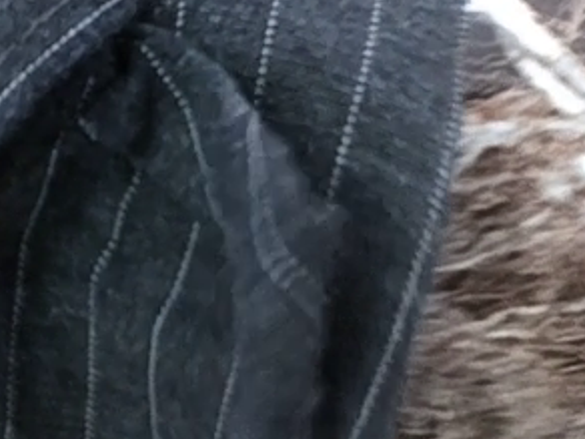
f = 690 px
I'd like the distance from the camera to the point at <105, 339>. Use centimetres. roughly 9.9 cm
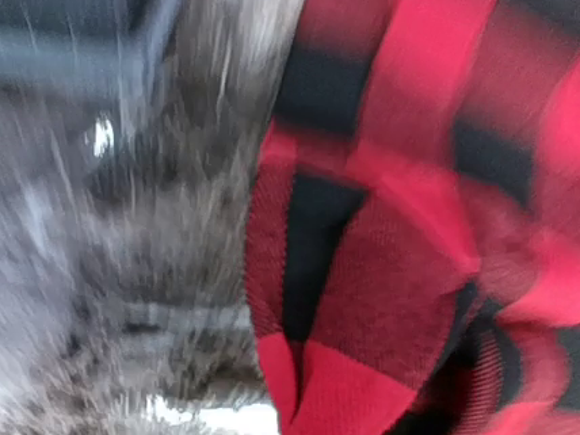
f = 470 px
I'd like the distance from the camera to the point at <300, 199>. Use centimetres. roughly 12.9 cm
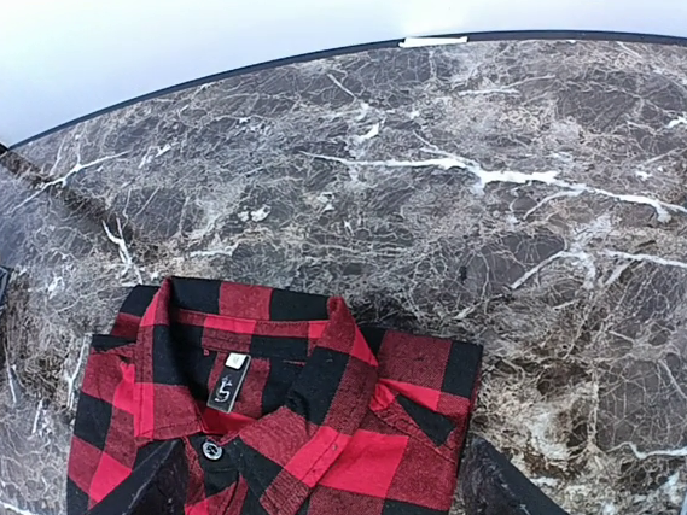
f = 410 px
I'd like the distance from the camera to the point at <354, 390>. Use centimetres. roughly 20.7 cm
